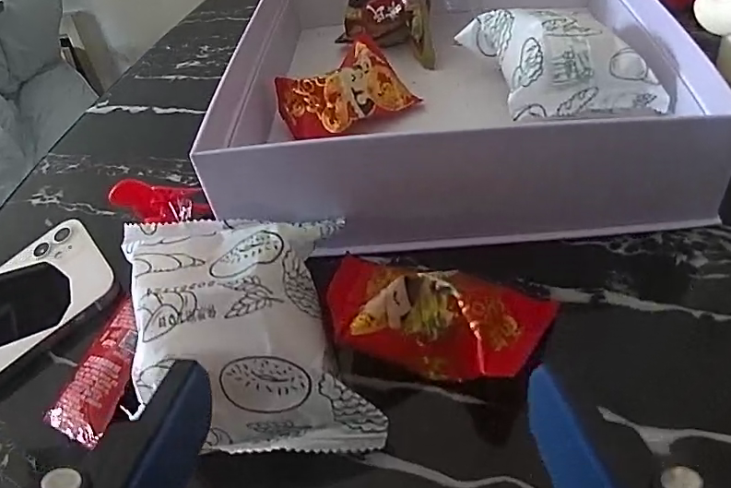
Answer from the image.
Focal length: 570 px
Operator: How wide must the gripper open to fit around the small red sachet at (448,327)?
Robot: 0.037 meters
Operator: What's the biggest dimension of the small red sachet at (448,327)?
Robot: 0.072 meters
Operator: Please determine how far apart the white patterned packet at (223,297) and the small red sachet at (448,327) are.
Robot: 0.074 meters
